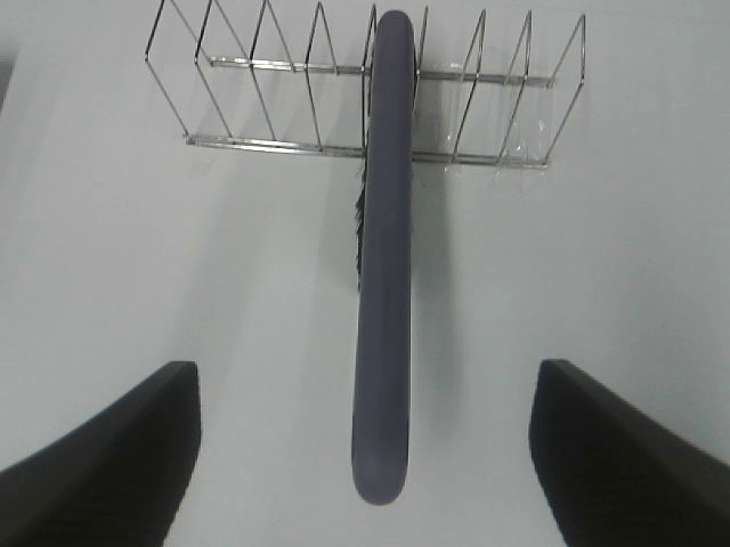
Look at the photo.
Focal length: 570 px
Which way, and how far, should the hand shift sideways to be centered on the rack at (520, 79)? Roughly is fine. 141 mm to the right
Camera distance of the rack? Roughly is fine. 489 mm
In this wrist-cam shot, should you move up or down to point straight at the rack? Up
